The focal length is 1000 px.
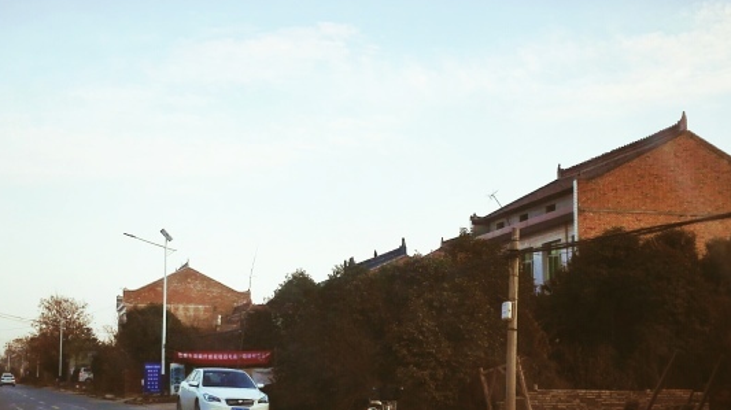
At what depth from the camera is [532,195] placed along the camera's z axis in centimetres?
5249

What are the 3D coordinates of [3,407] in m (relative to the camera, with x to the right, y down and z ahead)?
(-15.11, 8.46, 40.85)

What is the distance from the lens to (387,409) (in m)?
25.8

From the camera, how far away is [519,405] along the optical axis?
24735 mm

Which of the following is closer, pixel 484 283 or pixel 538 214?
pixel 484 283

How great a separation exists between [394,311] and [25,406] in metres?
22.3

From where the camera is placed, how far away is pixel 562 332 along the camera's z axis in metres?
38.7

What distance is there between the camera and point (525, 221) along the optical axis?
172 feet

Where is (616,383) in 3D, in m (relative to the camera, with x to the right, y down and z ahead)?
(7.51, 5.34, 29.84)

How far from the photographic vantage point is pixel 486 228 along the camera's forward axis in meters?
59.3

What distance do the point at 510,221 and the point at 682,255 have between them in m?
18.1

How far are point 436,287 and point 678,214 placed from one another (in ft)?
79.5

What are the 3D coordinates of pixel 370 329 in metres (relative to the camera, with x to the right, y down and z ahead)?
(0.15, 3.55, 28.24)

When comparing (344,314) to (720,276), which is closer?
(344,314)

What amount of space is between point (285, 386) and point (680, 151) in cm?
2472

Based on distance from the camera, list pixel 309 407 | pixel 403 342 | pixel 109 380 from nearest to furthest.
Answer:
pixel 403 342 → pixel 309 407 → pixel 109 380

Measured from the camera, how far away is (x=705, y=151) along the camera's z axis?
159 feet

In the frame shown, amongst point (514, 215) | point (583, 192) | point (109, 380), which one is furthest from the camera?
point (109, 380)

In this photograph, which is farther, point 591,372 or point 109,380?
point 109,380

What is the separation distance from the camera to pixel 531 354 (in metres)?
29.4

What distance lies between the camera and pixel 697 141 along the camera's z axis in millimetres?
48449

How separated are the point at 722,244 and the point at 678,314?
5.46 m

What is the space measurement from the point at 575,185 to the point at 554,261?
13.0 feet
